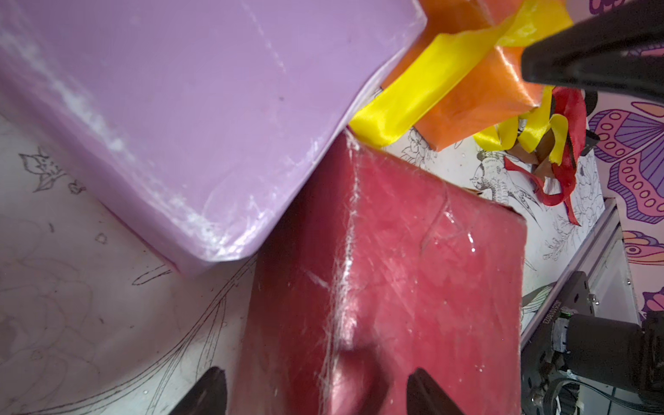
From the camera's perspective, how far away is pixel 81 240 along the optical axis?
114 millimetres

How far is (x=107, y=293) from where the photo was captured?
11.7 centimetres

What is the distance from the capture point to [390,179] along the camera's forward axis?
0.11m

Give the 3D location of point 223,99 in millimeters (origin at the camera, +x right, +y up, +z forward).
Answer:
(-28, 26, 74)

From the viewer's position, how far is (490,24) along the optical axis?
0.16 m

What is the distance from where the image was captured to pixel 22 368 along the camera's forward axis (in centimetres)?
10.0

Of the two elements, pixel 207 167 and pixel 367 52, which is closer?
pixel 207 167

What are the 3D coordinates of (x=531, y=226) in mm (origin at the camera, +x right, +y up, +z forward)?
(227, -21, 340)

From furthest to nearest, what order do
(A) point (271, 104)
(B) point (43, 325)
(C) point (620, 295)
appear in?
(C) point (620, 295) > (B) point (43, 325) > (A) point (271, 104)

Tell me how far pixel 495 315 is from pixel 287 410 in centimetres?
10.7

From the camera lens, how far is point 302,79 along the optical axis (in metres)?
0.09

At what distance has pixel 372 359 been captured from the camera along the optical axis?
0.316 feet

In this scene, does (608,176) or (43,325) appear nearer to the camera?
(43,325)

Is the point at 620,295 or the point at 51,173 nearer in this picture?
the point at 51,173

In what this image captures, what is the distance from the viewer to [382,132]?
0.384 feet

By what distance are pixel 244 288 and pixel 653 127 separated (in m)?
0.62

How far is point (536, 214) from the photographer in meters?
0.35

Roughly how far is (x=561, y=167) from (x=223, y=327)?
1.351 ft

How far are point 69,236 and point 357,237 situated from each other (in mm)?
116

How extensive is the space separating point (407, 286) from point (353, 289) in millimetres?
26

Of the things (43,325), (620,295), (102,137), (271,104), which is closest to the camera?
(102,137)

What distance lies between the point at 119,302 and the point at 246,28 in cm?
11.5

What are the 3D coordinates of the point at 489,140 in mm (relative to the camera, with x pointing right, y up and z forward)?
(147, 59, 282)
